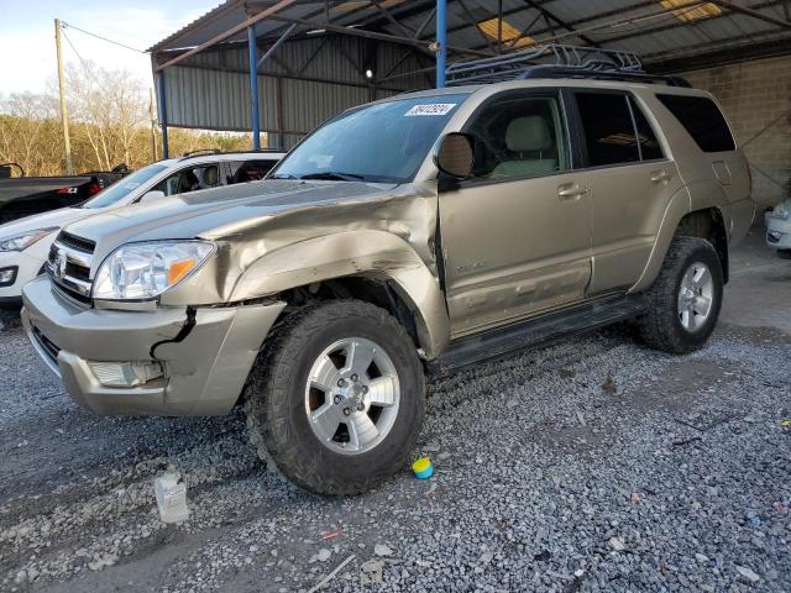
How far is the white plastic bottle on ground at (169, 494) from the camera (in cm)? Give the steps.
Endpoints: (168, 470), (173, 523)
Actual span ≈ 22.0 cm
Span in the image = √((173 - 168)² + (523 - 470)²) = 53 px
Focal length ≈ 630 px
Depth = focal length · actual span / span in the image = 630 · 22.0 / 53 = 261.5 cm
